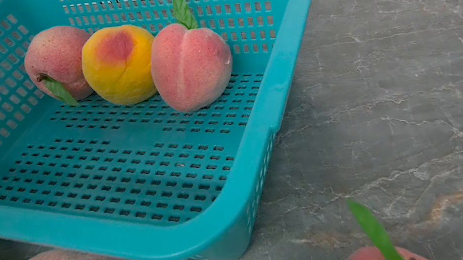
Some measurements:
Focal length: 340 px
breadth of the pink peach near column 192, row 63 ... 6.7 centimetres.
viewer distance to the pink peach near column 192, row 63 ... 28.7 centimetres.
